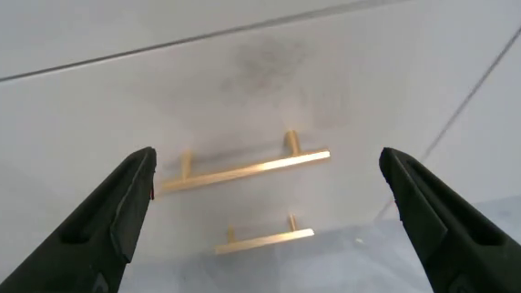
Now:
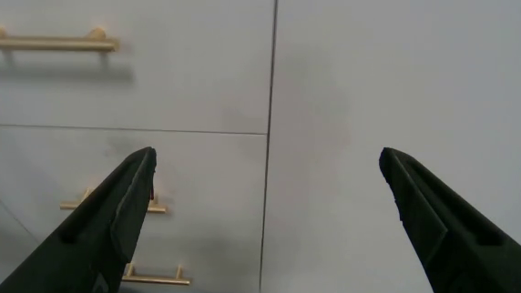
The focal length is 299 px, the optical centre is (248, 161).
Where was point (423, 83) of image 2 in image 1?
out of view
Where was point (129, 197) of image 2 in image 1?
on the gripper
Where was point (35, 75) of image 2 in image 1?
out of view
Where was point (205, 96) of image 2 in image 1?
out of view
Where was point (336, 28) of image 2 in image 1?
out of view
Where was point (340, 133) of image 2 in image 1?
out of view
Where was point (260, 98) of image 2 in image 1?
out of view
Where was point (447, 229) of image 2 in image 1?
on the gripper
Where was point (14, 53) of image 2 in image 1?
out of view
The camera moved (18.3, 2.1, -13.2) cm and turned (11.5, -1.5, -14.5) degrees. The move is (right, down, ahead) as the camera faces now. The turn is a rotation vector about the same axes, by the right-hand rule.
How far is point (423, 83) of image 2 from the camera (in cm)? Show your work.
In image 1: out of view, so can't triangulate
Depth: about 26.6 cm
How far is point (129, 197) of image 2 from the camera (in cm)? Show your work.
In image 1: it moves with the camera, so can't triangulate
Depth: about 9.3 cm
